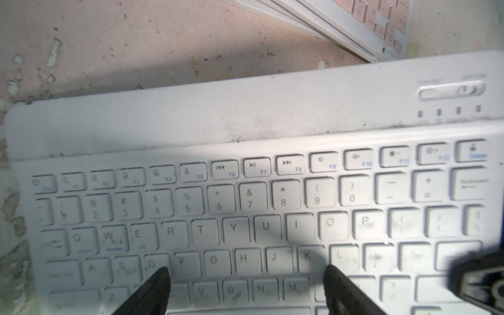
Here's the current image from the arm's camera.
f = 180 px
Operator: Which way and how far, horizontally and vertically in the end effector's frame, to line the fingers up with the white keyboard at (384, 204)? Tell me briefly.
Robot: The gripper should go 69 millimetres right and 30 millimetres up.
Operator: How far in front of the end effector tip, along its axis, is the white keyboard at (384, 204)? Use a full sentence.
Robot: The forward distance from the fingertips along the approach axis to the white keyboard at (384, 204) is 9 millimetres.
